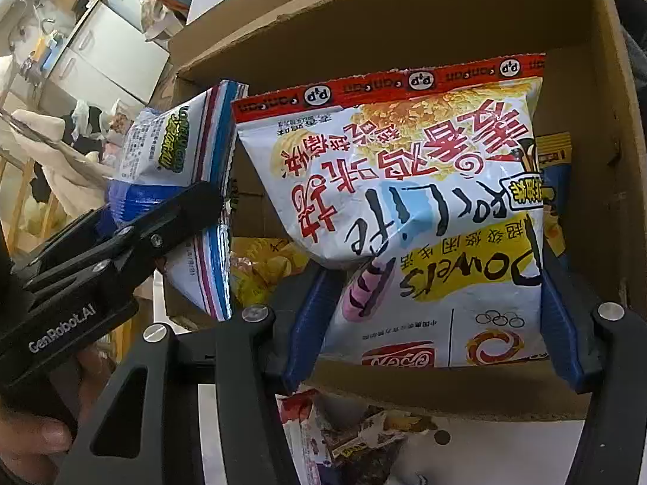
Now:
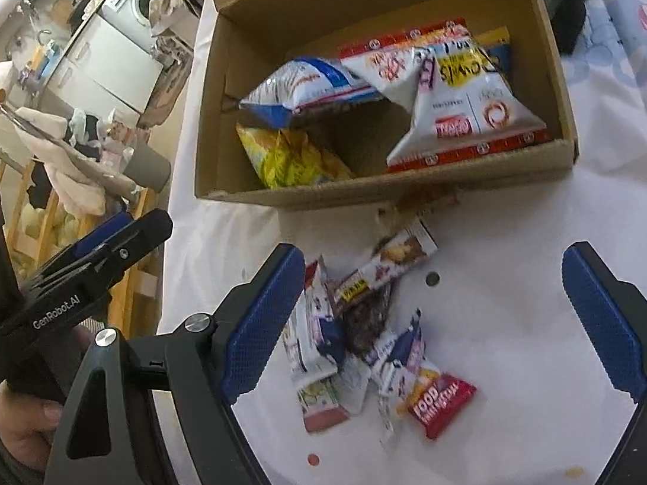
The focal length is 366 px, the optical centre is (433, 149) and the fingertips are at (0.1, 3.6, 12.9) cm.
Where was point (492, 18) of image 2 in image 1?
[551, 111]
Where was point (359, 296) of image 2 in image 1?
[359, 452]
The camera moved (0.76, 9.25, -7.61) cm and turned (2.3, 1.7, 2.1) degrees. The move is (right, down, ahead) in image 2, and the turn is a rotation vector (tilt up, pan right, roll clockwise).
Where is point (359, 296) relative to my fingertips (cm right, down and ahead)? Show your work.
Match in image 1: (359, 452)
Lens distortion: too large to triangulate
Depth ≈ 22.7 cm
Right of the camera ≈ -5.0 cm
Down from the camera ≈ 9.9 cm
Offset = (right, down, depth) - fingertips = (-5.0, 9.9, 22.7) - (0.1, 3.6, 12.9) = (-5.1, 6.3, 9.8) cm
Between the fingers? no
